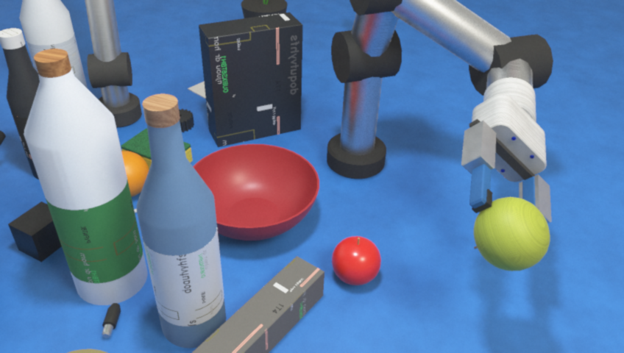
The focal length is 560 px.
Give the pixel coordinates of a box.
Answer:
[252,76]

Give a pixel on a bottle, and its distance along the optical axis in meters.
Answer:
(84,183), 0.577 meters

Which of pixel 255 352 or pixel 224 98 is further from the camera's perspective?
pixel 224 98

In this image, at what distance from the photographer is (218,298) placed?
2.061ft

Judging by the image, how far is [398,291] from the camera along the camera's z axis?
0.720m

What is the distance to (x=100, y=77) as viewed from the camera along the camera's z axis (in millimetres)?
945

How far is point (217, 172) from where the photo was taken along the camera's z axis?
847 millimetres

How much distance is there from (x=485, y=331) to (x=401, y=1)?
1.364 feet

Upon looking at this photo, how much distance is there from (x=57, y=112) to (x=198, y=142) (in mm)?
435

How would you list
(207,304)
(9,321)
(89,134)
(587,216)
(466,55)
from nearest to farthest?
(89,134)
(207,304)
(9,321)
(466,55)
(587,216)

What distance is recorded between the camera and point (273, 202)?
0.845m

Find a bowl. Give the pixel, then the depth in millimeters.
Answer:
(258,190), 862 millimeters

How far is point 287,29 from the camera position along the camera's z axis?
0.887m

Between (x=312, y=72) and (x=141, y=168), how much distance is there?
1.613ft

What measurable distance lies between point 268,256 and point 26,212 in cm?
32.7

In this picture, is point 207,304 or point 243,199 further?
point 243,199

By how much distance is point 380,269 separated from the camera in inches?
29.49

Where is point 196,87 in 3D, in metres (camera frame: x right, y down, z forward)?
(-0.230, -0.179, 1.123)

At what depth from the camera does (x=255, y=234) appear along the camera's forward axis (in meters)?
0.727

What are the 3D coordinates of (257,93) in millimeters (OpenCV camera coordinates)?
(-91, -137, 932)
